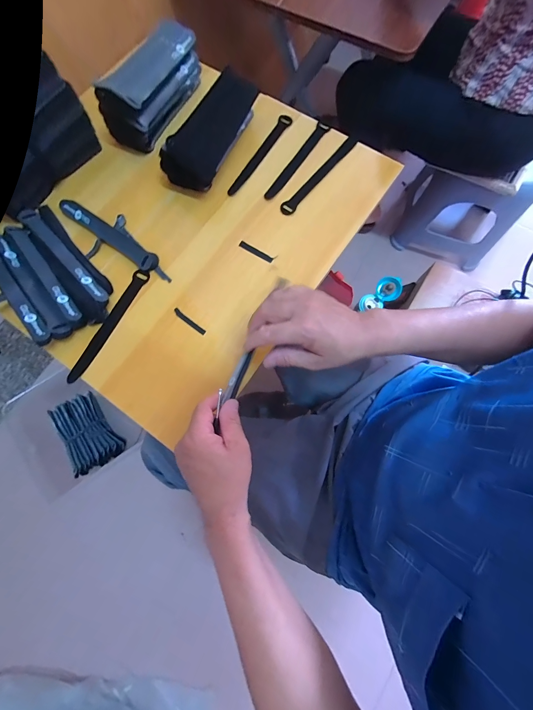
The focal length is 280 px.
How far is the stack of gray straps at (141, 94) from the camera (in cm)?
49.0
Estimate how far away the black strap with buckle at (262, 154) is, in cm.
50.6
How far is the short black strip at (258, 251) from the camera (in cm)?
45.9
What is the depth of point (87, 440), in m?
0.800
